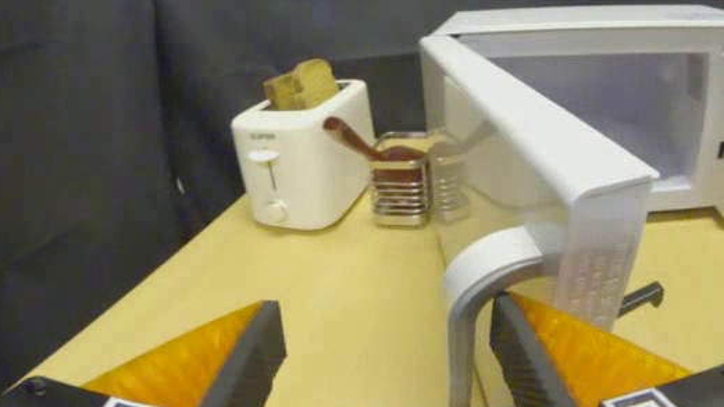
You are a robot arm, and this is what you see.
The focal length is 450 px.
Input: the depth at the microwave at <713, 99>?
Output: Approx. 14.3 inches.
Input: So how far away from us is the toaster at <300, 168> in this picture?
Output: Approx. 21.8 inches.
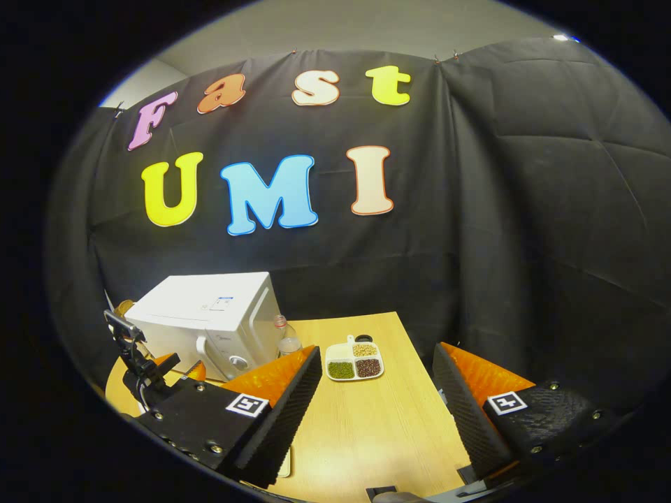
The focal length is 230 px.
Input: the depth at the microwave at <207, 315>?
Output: Approx. 16.6 inches.
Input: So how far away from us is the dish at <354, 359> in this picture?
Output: Approx. 21.2 inches.
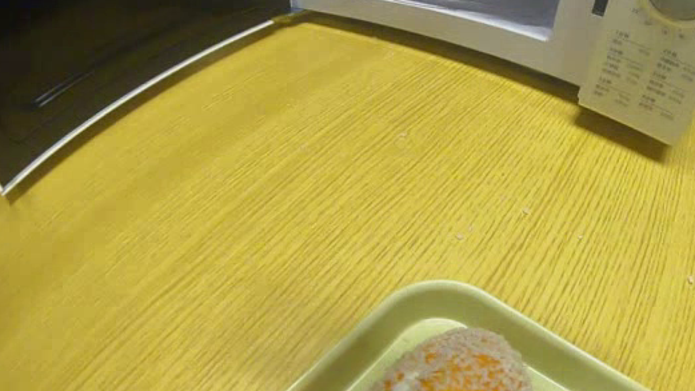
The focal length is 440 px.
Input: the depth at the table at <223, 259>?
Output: Approx. 8.0 inches.
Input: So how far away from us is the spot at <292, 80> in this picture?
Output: Approx. 12.8 inches.
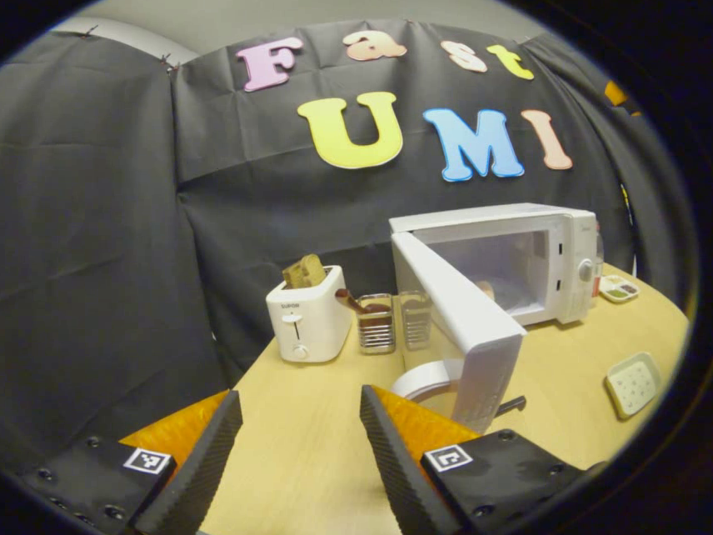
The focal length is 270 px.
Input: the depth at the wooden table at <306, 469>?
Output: Approx. 9.9 inches.
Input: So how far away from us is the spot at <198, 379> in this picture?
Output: Approx. 27.5 inches.
